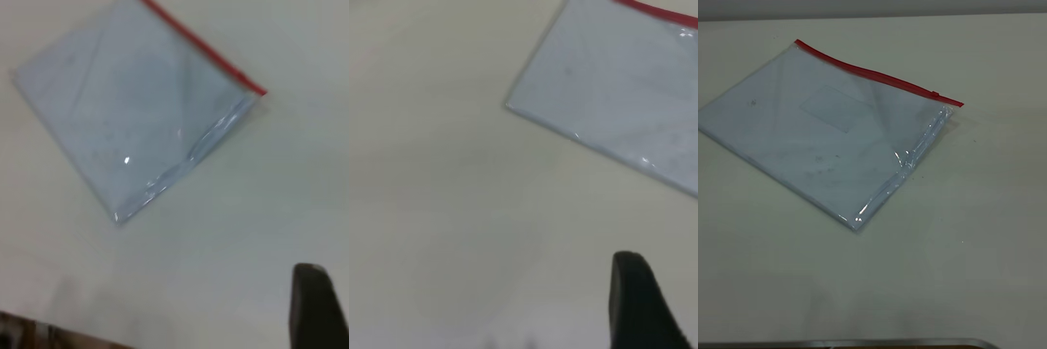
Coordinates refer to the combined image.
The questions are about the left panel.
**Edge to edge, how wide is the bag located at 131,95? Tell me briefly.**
0.232 meters wide.

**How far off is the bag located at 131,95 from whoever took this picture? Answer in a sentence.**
The bag located at 131,95 sits about 0.617 meters away.

